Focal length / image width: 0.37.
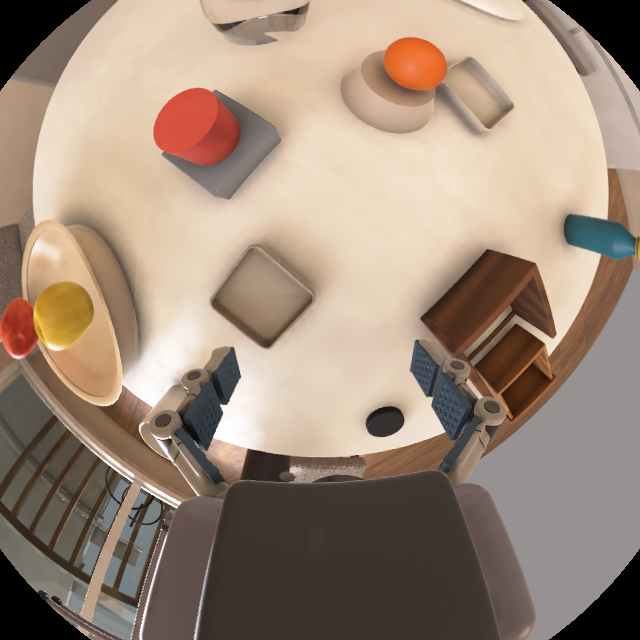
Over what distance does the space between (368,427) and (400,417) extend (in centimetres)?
5.1

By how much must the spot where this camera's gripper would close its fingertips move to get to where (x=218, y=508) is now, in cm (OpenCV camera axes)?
(-2.5, 1.7, -10.2)

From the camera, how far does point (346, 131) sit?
18.9cm

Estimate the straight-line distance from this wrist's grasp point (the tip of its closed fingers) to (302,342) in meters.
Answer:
0.147

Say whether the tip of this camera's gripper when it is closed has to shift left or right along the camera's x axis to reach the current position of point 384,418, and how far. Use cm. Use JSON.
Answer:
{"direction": "right", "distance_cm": 9.2}

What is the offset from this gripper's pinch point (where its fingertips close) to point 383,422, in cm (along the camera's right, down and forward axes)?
(9.2, 13.1, 18.7)

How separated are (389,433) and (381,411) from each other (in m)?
0.053

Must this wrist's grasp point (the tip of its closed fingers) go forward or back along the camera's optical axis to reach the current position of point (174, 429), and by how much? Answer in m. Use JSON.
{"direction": "back", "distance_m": 0.065}

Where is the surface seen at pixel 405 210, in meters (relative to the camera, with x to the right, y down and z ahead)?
(0.091, -0.116, 0.223)

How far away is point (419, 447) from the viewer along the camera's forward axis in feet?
4.946

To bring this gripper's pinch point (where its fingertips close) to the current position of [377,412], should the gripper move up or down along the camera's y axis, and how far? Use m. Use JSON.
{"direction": "down", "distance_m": 0.112}

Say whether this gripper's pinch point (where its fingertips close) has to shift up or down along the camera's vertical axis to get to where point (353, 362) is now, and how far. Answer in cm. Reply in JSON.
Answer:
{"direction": "down", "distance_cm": 3.1}

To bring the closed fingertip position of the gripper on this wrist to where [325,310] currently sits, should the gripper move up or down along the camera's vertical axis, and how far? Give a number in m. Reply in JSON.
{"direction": "up", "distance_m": 0.034}

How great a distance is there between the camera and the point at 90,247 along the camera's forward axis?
0.624 feet

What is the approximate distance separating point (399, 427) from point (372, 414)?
5.4cm

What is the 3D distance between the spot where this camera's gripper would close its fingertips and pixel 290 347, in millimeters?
153

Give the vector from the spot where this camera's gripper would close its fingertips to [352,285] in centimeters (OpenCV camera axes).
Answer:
(3.2, -6.1, 11.8)

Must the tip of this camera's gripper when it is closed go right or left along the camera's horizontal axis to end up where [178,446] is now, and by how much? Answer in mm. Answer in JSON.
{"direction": "left", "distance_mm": 54}

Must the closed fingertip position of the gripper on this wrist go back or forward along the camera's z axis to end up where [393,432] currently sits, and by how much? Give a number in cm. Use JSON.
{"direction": "forward", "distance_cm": 19.8}

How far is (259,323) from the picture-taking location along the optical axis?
270 mm
